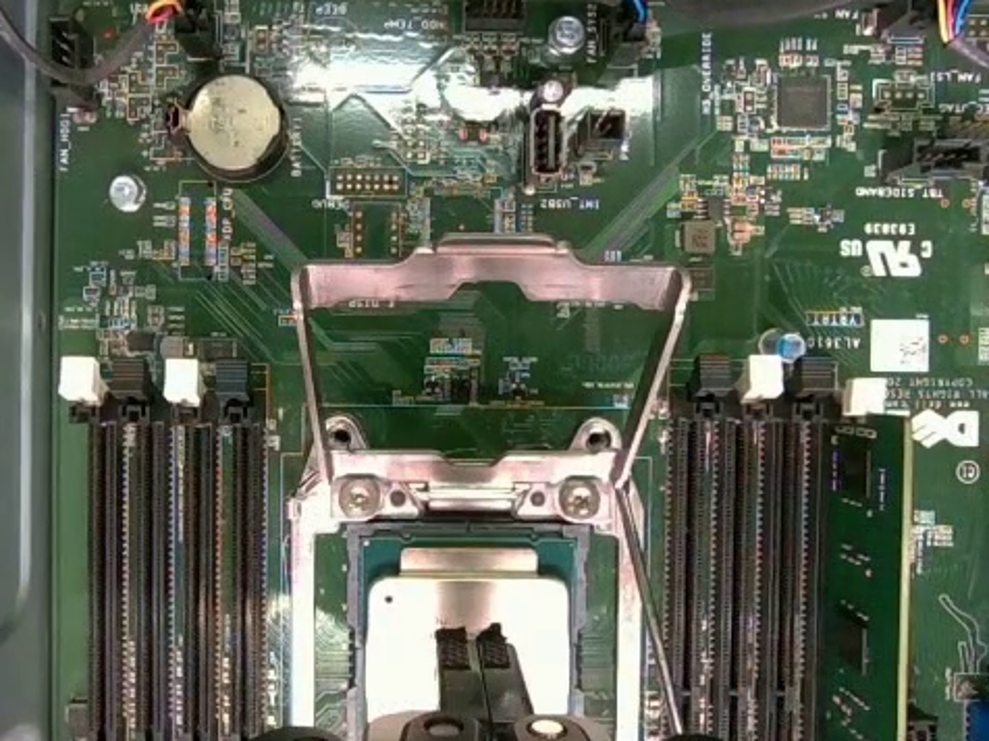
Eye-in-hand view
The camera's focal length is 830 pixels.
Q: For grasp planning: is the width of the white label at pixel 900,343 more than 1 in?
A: no
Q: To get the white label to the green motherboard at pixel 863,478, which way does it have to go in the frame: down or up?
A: down
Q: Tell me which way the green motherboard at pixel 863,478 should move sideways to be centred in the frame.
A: left
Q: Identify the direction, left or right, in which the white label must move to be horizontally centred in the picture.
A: left
